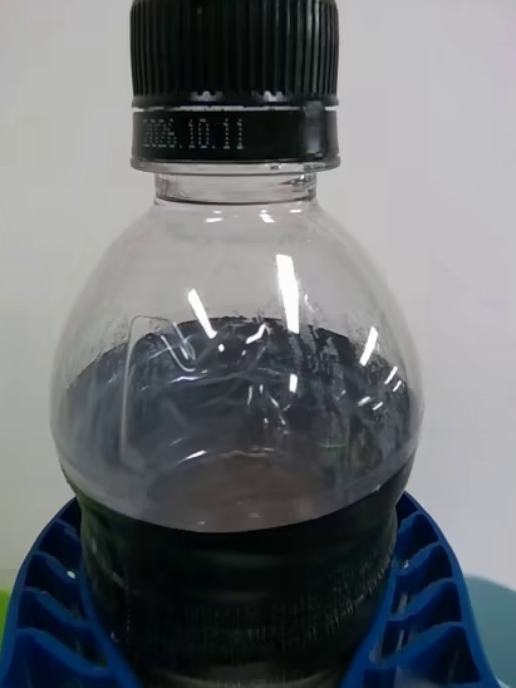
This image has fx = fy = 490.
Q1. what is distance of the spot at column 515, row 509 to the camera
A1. 22.4in

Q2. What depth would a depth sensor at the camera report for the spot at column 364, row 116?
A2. 14.8in

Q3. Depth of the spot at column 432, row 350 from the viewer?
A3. 18.3in

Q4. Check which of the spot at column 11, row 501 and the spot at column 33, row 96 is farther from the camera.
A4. the spot at column 11, row 501

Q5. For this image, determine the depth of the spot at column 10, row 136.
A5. 11.1in

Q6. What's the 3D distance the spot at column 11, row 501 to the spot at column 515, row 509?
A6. 20.6in

